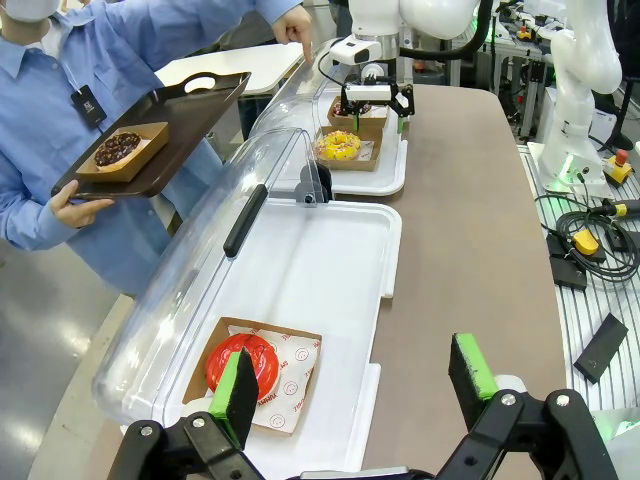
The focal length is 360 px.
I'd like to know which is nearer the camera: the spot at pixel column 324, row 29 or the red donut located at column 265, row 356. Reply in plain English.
It looks like the red donut located at column 265, row 356 is nearer.
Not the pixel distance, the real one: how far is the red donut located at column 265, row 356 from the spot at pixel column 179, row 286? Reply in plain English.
About 14.5 centimeters apart.
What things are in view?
Donuts, paper trays, display cases, a brown tray, a person, robot arms, cables
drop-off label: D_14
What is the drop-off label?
The drop-off label is D_14.
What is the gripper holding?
Nothing, it's open
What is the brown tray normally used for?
Carrying food
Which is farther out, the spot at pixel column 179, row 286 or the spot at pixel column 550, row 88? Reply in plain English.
The spot at pixel column 550, row 88 is more distant.
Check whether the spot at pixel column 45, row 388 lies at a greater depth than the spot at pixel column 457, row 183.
yes
